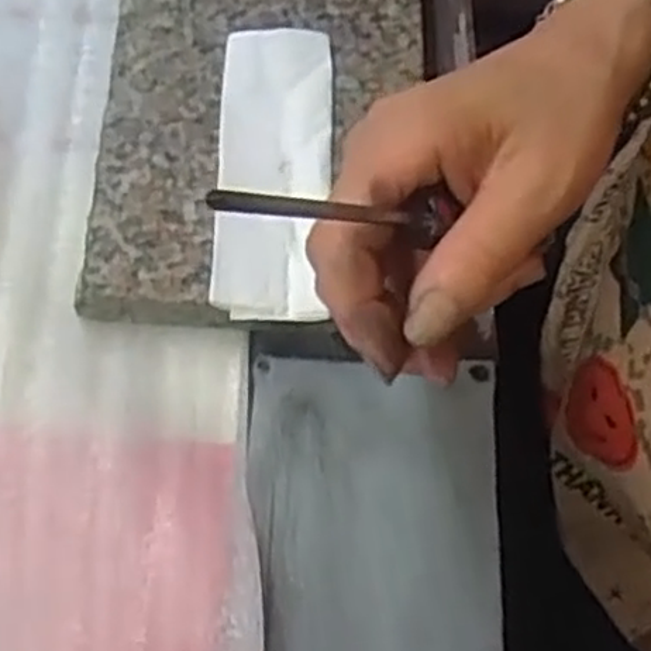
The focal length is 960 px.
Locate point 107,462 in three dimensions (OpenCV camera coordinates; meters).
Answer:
(-0.079, 0.049, 0.341)

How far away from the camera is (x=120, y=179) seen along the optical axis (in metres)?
0.378

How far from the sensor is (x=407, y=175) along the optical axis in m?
0.274

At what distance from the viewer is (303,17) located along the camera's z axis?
1.366 ft

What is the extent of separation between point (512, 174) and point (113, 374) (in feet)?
0.572

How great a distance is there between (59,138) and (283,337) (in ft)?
0.451

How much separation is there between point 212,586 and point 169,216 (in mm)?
142

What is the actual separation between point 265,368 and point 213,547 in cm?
7.5

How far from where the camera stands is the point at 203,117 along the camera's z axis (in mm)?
394

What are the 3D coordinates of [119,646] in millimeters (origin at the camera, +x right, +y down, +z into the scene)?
(-70, 107, 321)

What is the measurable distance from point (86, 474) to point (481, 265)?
6.24 inches

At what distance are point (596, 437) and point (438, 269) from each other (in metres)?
0.147

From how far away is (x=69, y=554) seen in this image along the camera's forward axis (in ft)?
1.084

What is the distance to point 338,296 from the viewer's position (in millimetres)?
277

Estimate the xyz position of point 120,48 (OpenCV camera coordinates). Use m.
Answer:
(-0.088, -0.119, 0.403)

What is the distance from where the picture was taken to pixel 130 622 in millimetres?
322

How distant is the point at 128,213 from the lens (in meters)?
0.373

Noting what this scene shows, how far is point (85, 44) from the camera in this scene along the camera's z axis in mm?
434
